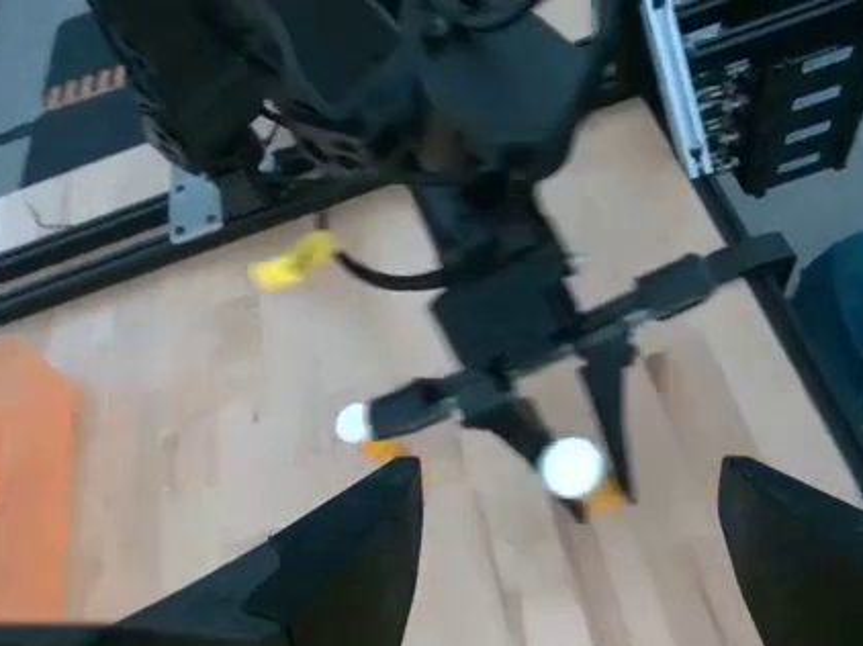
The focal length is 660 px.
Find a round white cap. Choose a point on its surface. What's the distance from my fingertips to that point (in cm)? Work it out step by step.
Where the fingertips would meet: pixel (575, 490), depth ≈ 11.0 cm
Round white cap: pixel (571, 467), depth ≈ 28.3 cm
Ahead = object depth − fingertip depth = 28.3 − 11.0 = 17.3 cm
Right of the fingertips ≈ 1.4 cm
Down from the fingertips ≈ 2.1 cm
Total distance = √(ahead² + right² + down²) = √(17.3² + 1.4² + 2.1²) = 17.5 cm
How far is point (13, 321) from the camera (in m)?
0.616
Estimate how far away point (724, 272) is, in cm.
48.4
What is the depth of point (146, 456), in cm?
51.7
